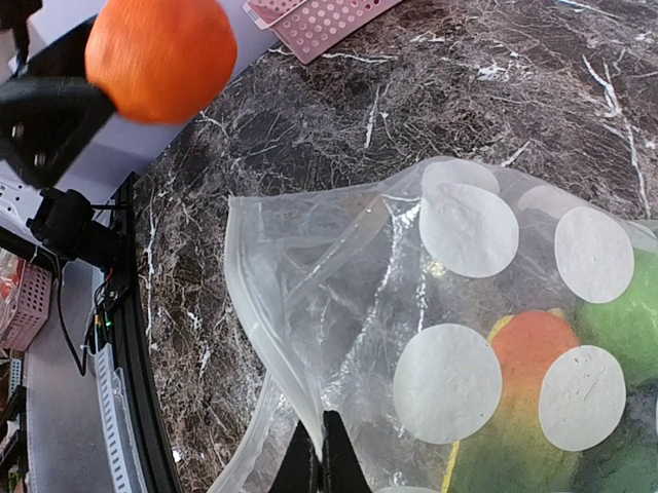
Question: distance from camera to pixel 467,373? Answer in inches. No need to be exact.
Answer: 8 inches, roughly.

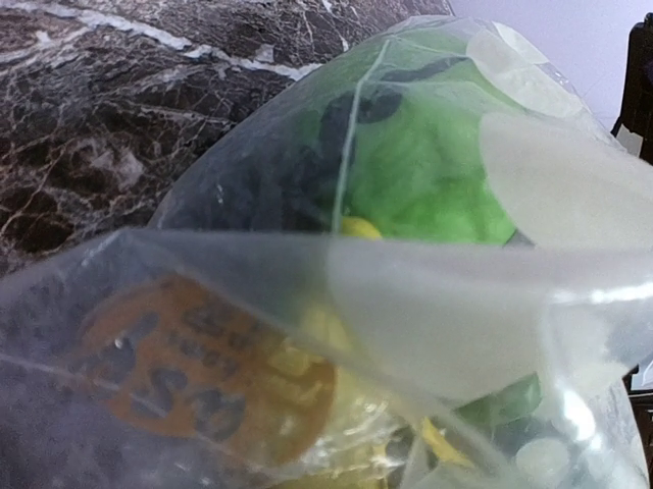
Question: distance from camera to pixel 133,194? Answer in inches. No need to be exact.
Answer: 3 inches, roughly.

